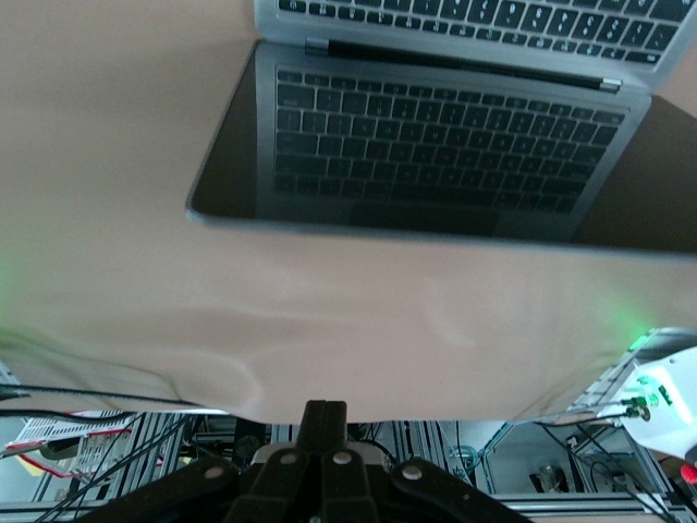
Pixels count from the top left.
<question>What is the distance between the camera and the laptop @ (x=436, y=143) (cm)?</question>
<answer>26.0</answer>
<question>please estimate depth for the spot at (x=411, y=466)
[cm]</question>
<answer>11.0</answer>
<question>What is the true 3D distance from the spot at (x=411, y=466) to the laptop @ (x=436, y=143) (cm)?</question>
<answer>20.1</answer>
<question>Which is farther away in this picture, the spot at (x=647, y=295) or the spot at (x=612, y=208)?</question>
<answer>spot at (x=647, y=295)</answer>
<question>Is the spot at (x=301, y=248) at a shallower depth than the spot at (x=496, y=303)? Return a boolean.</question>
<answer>true</answer>
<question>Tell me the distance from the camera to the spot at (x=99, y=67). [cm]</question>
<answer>28.8</answer>
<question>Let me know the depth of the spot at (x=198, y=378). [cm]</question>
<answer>55.7</answer>
